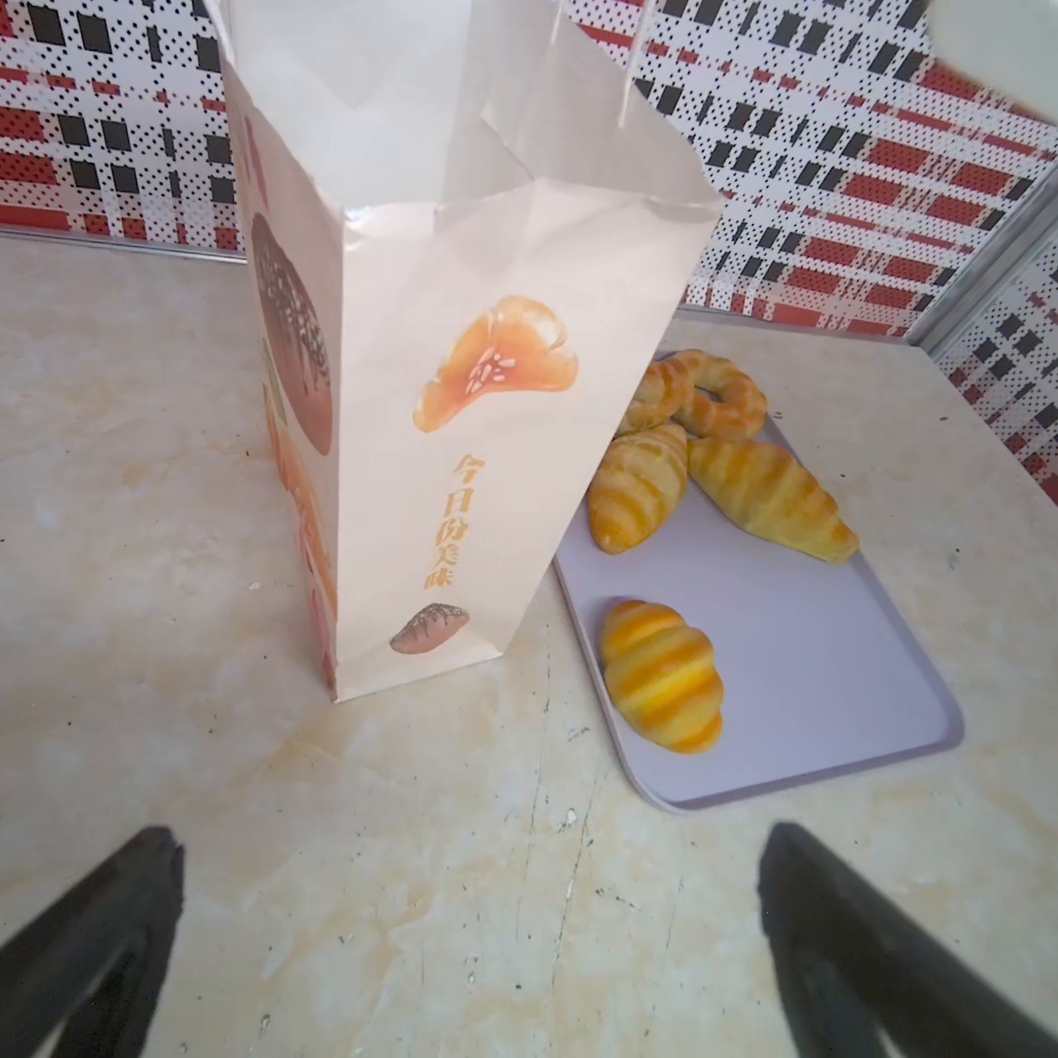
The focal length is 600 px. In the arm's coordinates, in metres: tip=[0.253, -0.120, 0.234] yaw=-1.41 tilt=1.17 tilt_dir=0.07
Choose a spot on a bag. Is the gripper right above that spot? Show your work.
Bag: pixel (483, 211)
Where the gripper would land: (354, 990)
Gap right in the image ~ -0.005 m (measured parallel to the ground, though from here the point appears right of the landing spot)
Gap up in the image ~ 0.120 m
Image right, in the arm's axes = (cos(yaw), sin(yaw)) = (cos(-1.41), sin(-1.41)) = (0.160, -0.987)
Image up, in the arm's axes = (-sin(yaw), cos(yaw)) = (0.987, 0.160)
Move = gap right * image right + gap up * image up = -0.005 * (0.160, -0.987) + 0.120 * (0.987, 0.160) = (0.118, 0.024) m
Goal = tip + move = (0.253, -0.120) + (0.118, 0.024) = (0.371, -0.096) m
Distance to move = sqrt(0.118**2 + 0.024**2) = 0.120 m
Lined up (within 0.02 m)? 0.120 >= 0.02, so no
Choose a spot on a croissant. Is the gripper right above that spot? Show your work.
Croissant: pixel (753, 479)
Where the gripper would land: (354, 990)
Gap right in the image ~ 0.268 m
Gap up in the image ~ 0.299 m
Image right, in the arm's axes = (cos(yaw), sin(yaw)) = (cos(-1.41), sin(-1.41)) = (0.160, -0.987)
Image up, in the arm's axes = (-sin(yaw), cos(yaw)) = (0.987, 0.160)
Move = gap right * image right + gap up * image up = 0.268 * (0.160, -0.987) + 0.299 * (0.987, 0.160) = (0.338, -0.217) m
Goal = tip + move = (0.253, -0.120) + (0.338, -0.217) = (0.591, -0.337) m
Distance to move = sqrt(0.338**2 + (-0.217)**2) = 0.402 m
Lined up (within 0.02 m)? 0.402 >= 0.02, so no
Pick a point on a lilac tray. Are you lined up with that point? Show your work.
Lilac tray: pixel (841, 699)
Where the gripper would land: (354, 990)
Gap right in the image ~ 0.314 m
Gap up in the image ~ 0.153 m
Image right, in the arm's axes = (cos(yaw), sin(yaw)) = (cos(-1.41), sin(-1.41)) = (0.160, -0.987)
Image up, in the arm's axes = (-sin(yaw), cos(yaw)) = (0.987, 0.160)
Move = gap right * image right + gap up * image up = 0.314 * (0.160, -0.987) + 0.153 * (0.987, 0.160) = (0.201, -0.285) m
Goal = tip + move = (0.253, -0.120) + (0.201, -0.285) = (0.454, -0.405) m
Distance to move = sqrt(0.201**2 + (-0.285)**2) = 0.349 m
Lined up (within 0.02 m)? 0.349 >= 0.02, so no
